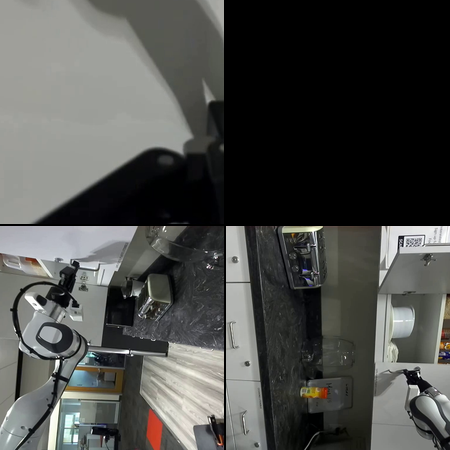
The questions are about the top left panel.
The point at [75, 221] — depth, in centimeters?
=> About 9.8 cm.
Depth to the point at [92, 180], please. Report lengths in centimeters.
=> About 18.6 cm.
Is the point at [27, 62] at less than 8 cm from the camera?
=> No.
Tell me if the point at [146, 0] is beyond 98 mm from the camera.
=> Yes.
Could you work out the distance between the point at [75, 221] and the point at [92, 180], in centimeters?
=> About 8.8 cm.
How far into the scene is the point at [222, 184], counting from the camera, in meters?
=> About 0.101 m.
